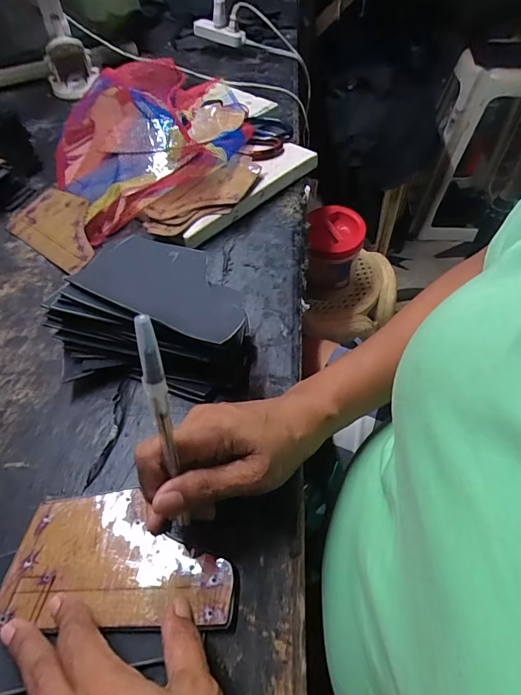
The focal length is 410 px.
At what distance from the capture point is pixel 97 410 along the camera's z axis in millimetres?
332

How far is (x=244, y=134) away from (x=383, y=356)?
0.378m

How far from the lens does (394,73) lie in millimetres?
1107

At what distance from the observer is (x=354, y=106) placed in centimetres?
111.9

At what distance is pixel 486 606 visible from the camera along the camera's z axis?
12.2 cm

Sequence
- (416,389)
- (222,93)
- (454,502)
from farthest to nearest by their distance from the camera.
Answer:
(222,93), (416,389), (454,502)

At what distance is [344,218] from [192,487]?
677 mm

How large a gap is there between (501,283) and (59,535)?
0.966 feet

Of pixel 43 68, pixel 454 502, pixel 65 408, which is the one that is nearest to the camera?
pixel 454 502

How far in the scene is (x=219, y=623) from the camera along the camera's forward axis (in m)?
0.235

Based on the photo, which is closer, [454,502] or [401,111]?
[454,502]

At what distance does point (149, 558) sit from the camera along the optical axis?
0.260 m

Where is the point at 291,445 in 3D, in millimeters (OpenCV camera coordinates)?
(19, 60, 249)

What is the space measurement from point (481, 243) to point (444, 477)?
5.478 feet

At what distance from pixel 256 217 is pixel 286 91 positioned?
1.066 feet

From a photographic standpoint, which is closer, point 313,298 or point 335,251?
point 335,251

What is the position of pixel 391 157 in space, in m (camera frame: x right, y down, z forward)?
(0.385, -0.561, 1.196)

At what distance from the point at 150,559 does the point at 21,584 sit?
7.9 cm

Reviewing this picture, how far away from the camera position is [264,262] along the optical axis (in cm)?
43.5

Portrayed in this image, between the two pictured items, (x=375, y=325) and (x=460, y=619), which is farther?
(x=375, y=325)

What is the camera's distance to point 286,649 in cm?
23.4

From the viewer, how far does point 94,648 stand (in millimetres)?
196

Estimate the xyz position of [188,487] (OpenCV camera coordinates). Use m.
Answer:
(-0.039, 0.076, 0.221)
